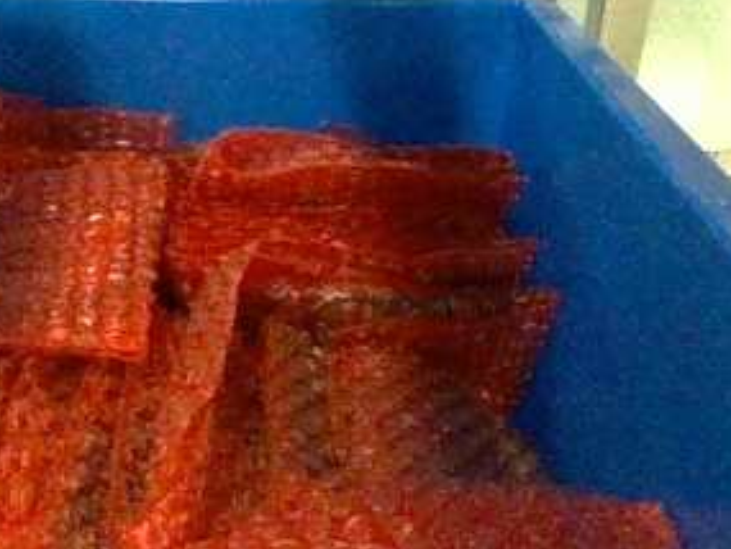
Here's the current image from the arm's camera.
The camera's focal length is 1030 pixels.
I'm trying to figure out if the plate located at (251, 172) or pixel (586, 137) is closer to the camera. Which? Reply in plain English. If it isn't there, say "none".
none
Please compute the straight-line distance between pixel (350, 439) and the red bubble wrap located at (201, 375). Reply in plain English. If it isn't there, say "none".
Between pixel (350, 439) and the red bubble wrap located at (201, 375), the distance is 5.5 centimetres.
